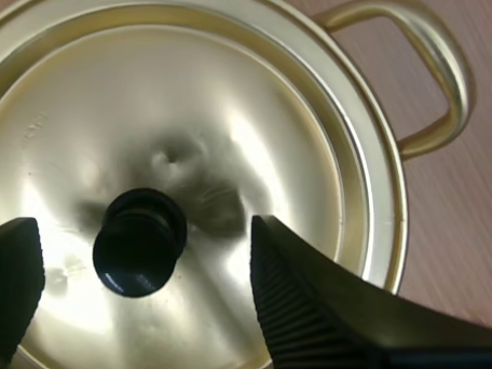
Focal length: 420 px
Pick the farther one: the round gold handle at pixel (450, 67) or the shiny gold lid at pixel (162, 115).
shiny gold lid

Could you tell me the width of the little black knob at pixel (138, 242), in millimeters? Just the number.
23

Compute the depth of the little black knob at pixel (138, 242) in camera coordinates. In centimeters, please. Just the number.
11.4

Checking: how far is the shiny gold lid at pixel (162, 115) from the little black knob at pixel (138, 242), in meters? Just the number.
0.046

